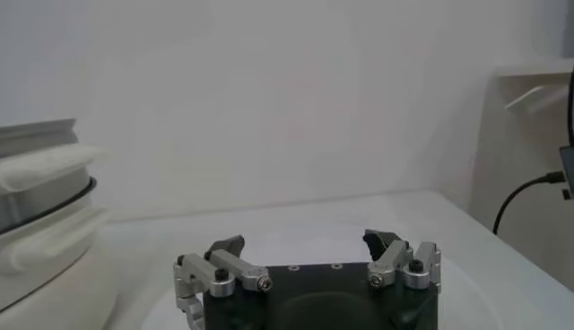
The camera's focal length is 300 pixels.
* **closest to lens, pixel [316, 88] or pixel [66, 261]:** pixel [66, 261]
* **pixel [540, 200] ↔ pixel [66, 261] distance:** 0.732 meters
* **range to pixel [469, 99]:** 0.529 meters
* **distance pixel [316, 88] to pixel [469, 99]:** 0.277 meters
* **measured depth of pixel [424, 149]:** 0.562 meters
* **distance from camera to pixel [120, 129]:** 0.577 meters
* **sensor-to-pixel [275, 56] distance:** 0.525 meters
